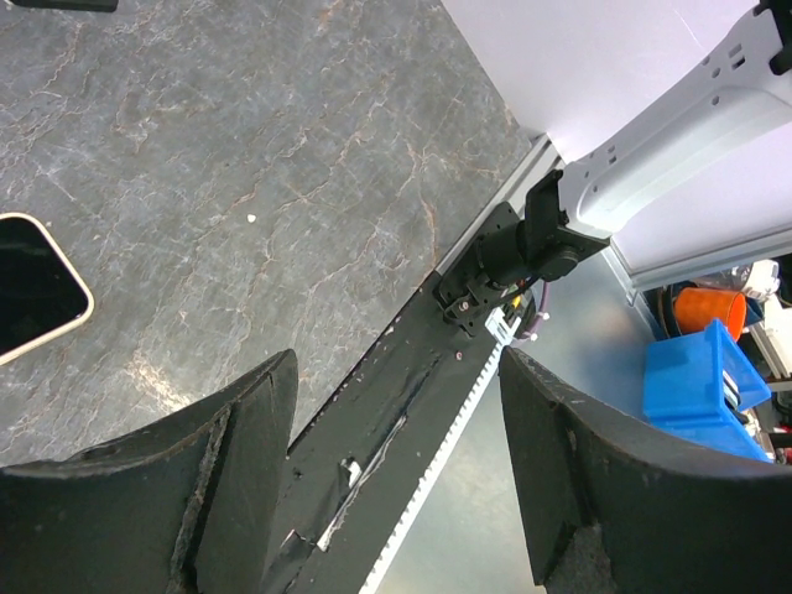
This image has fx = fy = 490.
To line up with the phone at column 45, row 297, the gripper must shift left.
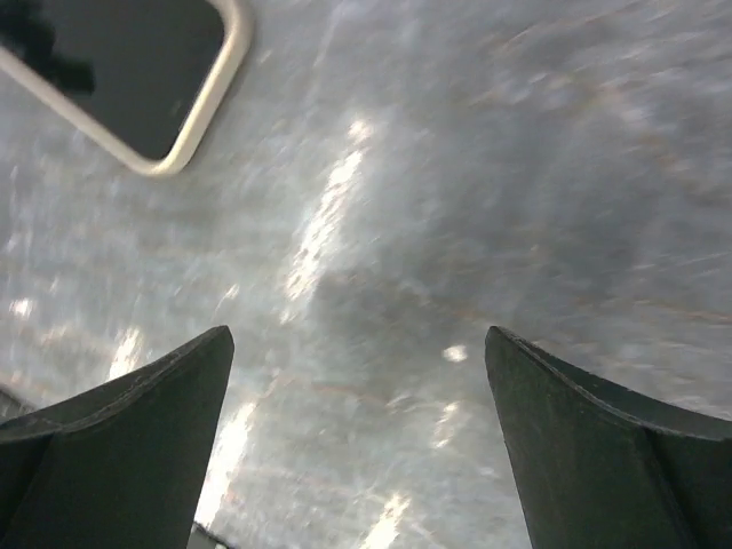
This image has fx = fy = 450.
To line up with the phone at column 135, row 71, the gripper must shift left.
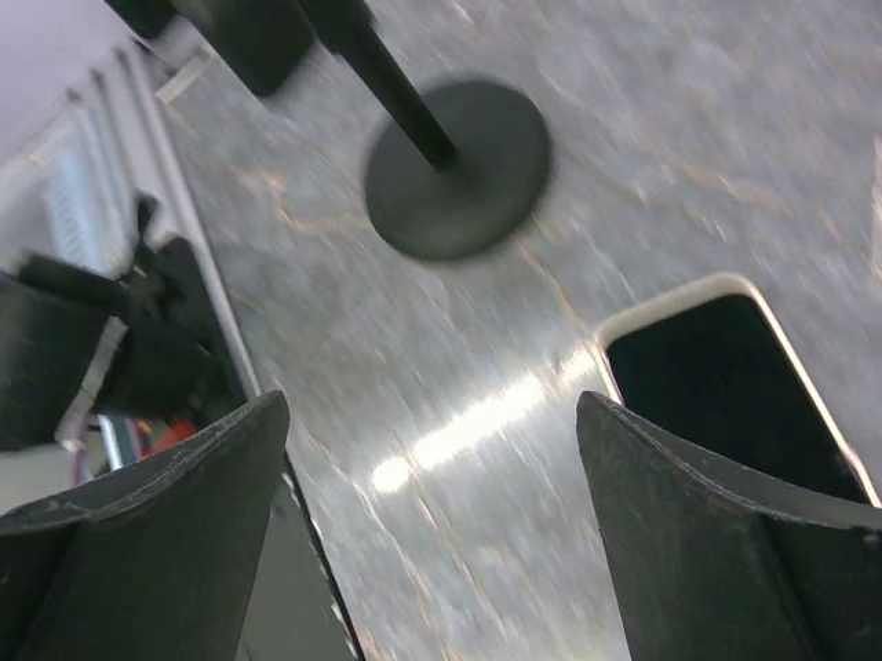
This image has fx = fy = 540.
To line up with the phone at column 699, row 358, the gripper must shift right.
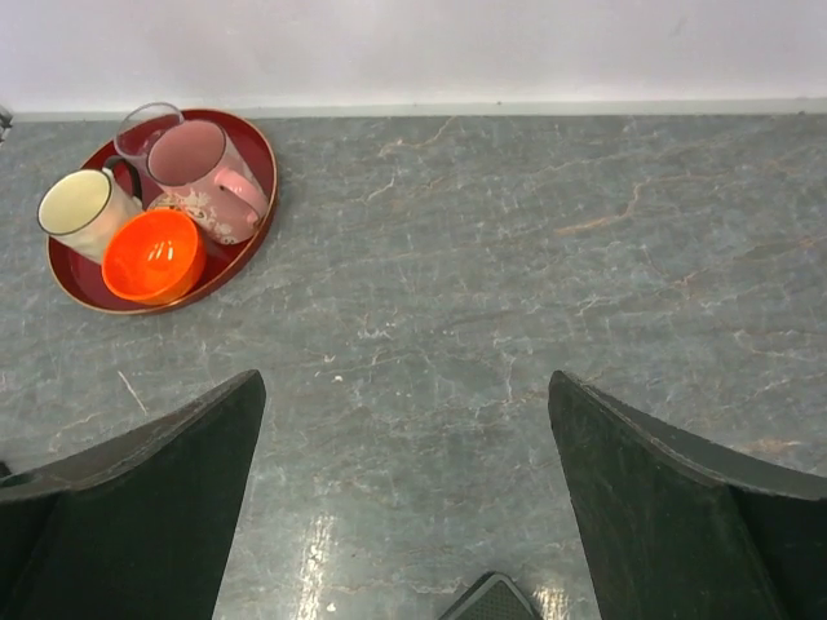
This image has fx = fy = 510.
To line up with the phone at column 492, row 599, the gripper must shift right.
